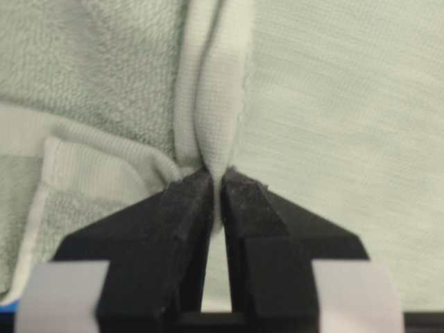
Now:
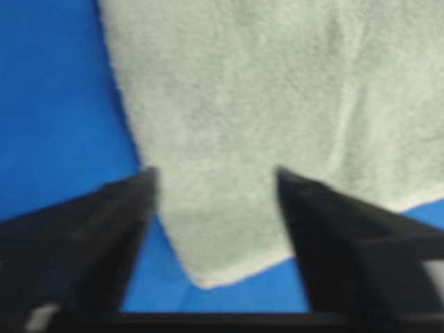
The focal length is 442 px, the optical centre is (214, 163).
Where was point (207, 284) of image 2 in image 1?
out of view
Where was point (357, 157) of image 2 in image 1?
out of view
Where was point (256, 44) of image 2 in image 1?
out of view
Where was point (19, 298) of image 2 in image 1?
on the gripper
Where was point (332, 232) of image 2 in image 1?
on the gripper
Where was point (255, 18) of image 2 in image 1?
out of view
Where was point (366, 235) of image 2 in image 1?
on the gripper
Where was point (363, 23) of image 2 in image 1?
out of view
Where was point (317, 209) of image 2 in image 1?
on the gripper
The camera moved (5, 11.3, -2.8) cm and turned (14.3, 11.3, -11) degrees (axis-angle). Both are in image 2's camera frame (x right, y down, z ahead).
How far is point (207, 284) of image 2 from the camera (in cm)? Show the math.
Same point in image 1: out of view, so can't triangulate
Estimated depth: about 23.2 cm
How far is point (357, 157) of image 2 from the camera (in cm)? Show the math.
Same point in image 1: out of view, so can't triangulate
Estimated depth: about 23.5 cm
